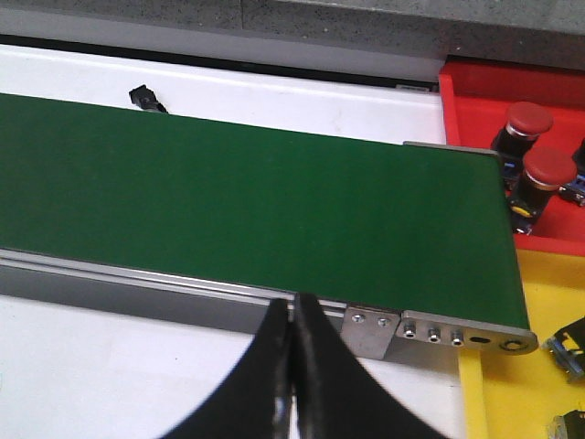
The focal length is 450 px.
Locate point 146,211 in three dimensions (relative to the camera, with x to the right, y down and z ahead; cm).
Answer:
(-10.0, 0.2, 31.6)

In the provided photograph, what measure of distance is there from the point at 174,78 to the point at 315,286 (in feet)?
1.17

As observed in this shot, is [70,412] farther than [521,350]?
Yes

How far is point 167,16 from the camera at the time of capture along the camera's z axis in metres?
0.49

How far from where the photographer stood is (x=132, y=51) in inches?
21.78

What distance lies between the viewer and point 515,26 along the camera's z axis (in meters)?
0.44

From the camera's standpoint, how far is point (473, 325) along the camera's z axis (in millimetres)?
267

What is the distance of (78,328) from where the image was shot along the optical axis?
334 millimetres

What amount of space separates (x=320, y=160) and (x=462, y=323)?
157mm

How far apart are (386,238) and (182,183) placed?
6.03 inches

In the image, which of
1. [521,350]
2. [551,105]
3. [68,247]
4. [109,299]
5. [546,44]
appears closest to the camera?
[521,350]

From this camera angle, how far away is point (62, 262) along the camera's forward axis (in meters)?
0.29

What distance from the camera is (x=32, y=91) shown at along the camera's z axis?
1.679ft

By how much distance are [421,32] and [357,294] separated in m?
0.30

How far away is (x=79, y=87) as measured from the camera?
51.9 centimetres

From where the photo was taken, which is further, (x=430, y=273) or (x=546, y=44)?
(x=546, y=44)

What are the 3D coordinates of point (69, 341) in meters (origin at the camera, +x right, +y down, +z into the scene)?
(-0.159, 0.096, 0.328)
